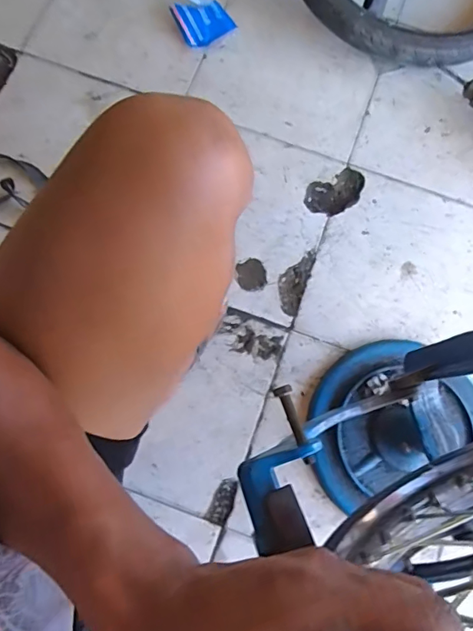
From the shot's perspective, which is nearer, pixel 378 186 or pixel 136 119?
pixel 136 119

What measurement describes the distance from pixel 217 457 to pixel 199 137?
0.511 metres

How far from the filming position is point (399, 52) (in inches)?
30.88

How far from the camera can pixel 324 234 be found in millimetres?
751

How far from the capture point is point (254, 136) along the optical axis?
30.54 inches

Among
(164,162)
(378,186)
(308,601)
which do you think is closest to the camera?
(308,601)

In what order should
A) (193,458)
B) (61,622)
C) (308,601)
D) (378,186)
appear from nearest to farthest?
(308,601), (61,622), (193,458), (378,186)

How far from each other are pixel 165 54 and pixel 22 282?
652 mm

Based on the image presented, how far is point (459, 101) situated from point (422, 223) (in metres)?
0.235

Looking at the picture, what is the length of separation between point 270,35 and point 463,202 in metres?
0.447

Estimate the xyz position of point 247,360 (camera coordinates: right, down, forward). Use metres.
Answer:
(0.018, 0.067, 0.711)

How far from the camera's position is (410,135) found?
788 millimetres

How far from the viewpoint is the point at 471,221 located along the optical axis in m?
0.755

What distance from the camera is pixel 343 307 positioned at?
0.730m

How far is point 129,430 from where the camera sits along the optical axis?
0.390 m

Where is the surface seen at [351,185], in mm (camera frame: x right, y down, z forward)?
(195, -220, 773)

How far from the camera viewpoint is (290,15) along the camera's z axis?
81.5 centimetres

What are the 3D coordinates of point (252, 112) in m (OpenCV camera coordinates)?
(0.029, -0.346, 0.777)

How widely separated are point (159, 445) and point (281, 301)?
283mm

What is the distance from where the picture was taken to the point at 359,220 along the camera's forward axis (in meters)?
0.755

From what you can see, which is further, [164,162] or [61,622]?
[61,622]

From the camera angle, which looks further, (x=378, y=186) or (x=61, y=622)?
(x=378, y=186)

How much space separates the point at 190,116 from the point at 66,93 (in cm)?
62.5
